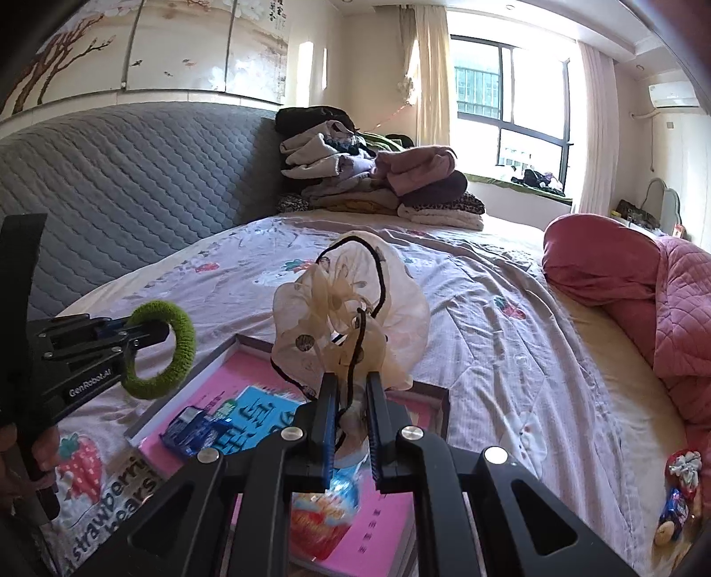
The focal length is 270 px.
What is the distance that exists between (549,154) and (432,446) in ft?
12.31

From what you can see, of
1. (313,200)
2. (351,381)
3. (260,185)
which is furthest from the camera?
(313,200)

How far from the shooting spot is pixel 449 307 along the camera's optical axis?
1.600 ft

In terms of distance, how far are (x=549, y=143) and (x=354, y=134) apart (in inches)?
108.20

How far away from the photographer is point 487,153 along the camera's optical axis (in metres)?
2.55

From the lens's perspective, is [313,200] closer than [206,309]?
No

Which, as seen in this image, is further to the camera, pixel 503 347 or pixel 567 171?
pixel 567 171

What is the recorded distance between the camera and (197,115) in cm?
73.9

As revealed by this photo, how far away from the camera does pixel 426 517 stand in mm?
44

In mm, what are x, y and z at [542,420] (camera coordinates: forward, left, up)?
(263, -241, -140)

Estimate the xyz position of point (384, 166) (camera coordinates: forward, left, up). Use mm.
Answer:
(1116, -144, 656)

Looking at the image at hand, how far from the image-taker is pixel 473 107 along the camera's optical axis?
2326mm

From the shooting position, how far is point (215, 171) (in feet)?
2.95

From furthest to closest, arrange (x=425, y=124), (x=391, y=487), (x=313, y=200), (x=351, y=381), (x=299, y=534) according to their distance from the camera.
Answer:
1. (x=425, y=124)
2. (x=313, y=200)
3. (x=299, y=534)
4. (x=351, y=381)
5. (x=391, y=487)

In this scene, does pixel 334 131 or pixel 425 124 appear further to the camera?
pixel 425 124

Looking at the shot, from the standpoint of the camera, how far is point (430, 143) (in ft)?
6.80

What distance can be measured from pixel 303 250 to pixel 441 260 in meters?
0.36

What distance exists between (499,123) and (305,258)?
3.23m

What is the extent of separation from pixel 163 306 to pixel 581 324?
0.71 m

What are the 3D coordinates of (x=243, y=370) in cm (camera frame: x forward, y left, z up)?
(34.5, 14.9, -8.2)

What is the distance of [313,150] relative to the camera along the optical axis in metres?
1.13

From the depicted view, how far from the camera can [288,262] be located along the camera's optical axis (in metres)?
0.64

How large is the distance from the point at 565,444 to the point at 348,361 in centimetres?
31.1
